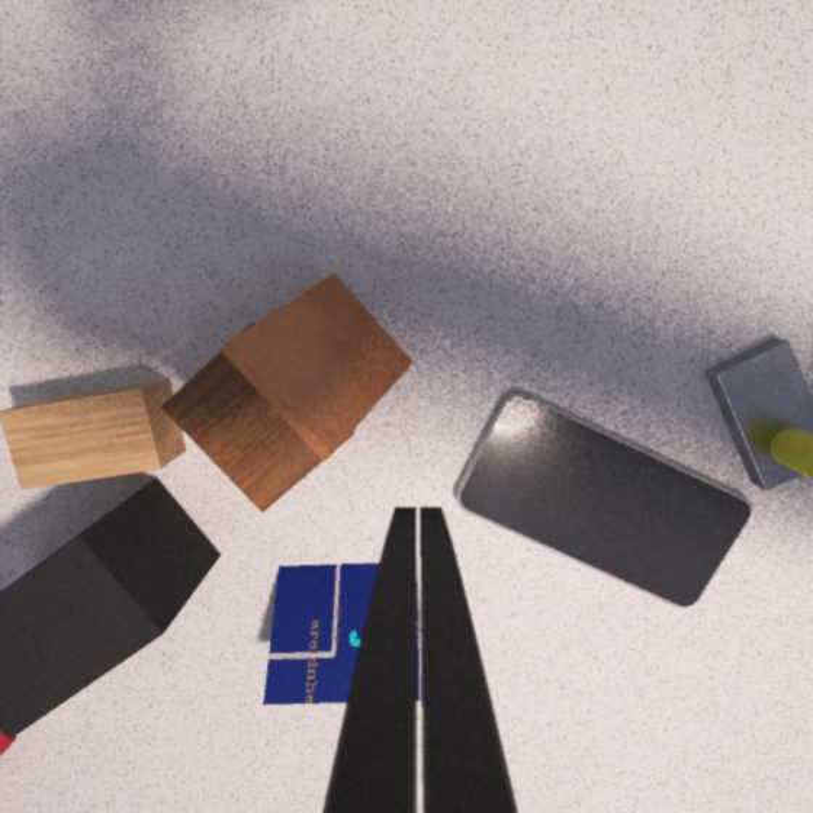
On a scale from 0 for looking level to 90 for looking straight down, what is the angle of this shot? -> 78 deg
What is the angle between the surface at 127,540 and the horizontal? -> 90 deg
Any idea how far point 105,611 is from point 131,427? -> 8.3 cm
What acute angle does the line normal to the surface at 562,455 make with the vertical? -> 0 deg
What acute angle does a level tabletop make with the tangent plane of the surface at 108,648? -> 0 deg
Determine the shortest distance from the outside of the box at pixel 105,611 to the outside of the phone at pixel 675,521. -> 13.3 cm
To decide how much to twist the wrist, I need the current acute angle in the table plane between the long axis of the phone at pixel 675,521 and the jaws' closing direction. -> 26 deg
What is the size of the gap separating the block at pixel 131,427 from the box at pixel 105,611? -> 1.2 cm
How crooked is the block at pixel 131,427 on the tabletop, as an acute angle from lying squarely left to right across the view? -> 9 deg
